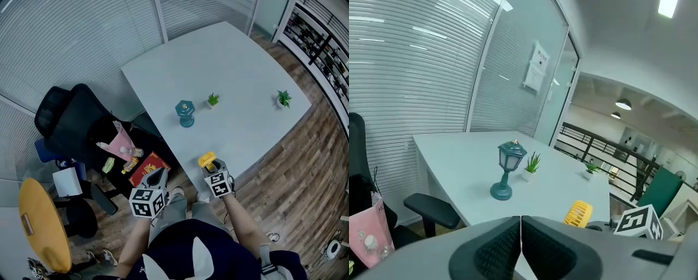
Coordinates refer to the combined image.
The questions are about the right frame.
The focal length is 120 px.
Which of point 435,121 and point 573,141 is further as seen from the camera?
point 573,141

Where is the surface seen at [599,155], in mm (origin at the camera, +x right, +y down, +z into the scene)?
(1997, 353, 3025)

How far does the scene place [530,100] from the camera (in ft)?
4.822

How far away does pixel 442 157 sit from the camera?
0.477 m

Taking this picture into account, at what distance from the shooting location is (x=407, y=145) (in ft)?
1.876

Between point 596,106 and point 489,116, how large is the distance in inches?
148.25

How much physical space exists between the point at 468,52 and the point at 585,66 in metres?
2.570

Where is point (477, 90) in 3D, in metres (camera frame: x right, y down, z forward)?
(-0.327, -0.356, 0.849)

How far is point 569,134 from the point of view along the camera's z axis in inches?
127.66

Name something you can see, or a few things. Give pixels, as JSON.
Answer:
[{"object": "fan", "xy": [578, 213]}]

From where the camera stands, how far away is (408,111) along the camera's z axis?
1.770ft

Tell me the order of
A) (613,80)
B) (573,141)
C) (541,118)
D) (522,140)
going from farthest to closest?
(573,141)
(613,80)
(541,118)
(522,140)

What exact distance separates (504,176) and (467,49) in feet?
2.690

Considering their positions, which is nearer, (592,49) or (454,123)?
(454,123)

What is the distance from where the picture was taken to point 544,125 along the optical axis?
217.2 centimetres

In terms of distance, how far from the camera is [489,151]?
0.681 meters

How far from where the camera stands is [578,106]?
13.129ft

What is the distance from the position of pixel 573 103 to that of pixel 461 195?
4.361m
